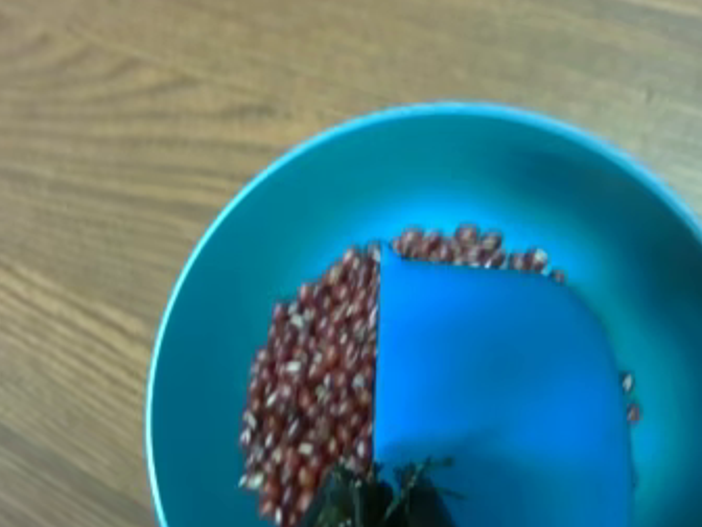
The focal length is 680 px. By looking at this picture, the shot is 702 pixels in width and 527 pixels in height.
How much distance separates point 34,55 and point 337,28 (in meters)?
0.172

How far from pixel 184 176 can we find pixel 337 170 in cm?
13.8

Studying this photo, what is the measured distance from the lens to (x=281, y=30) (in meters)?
0.329

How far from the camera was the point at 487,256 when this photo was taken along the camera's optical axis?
231mm

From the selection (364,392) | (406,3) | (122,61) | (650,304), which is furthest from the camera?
(122,61)

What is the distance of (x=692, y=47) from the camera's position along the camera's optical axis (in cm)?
26.8

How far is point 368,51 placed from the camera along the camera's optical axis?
313mm

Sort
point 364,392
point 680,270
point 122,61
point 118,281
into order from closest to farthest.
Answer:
point 680,270 < point 364,392 < point 118,281 < point 122,61

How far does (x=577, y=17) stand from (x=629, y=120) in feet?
0.170

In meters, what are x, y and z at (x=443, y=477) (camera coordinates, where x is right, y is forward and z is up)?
(0.015, 0.104, -0.033)

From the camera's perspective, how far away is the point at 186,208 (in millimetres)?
328

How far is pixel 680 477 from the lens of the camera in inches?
7.48

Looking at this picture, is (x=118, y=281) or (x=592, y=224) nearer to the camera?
(x=592, y=224)

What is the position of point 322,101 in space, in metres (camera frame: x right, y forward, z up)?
(-0.012, 0.315, 0.075)

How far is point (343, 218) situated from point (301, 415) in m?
0.068

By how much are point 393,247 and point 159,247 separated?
138 millimetres

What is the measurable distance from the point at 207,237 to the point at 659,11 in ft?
0.688

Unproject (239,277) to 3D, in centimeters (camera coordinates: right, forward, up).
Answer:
(-3.5, 22.0, -0.4)

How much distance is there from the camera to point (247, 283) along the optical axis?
0.224 meters

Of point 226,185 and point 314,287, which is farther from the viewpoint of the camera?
point 226,185

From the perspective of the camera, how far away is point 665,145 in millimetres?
265

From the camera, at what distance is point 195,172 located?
12.98 inches
